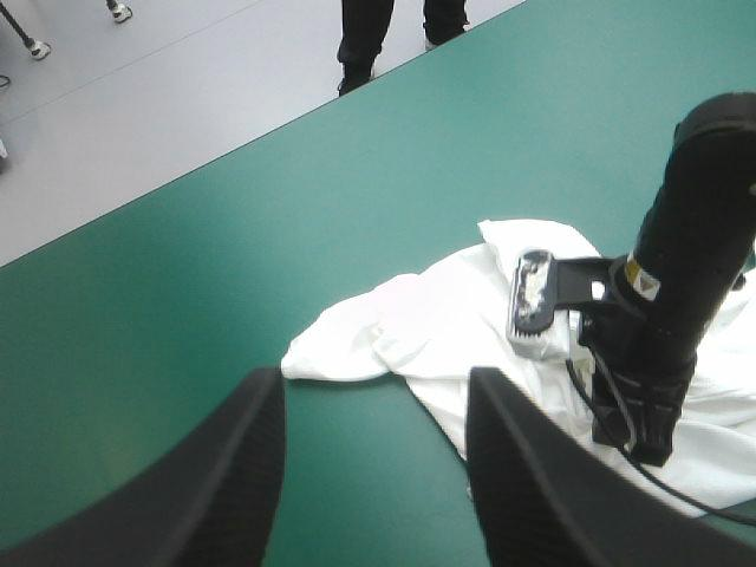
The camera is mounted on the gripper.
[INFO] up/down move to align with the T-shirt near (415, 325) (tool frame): 18.1 cm down.
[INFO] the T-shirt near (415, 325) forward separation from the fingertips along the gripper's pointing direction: 38.0 cm.
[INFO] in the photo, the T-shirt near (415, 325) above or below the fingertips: Above.
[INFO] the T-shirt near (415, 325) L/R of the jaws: Right.
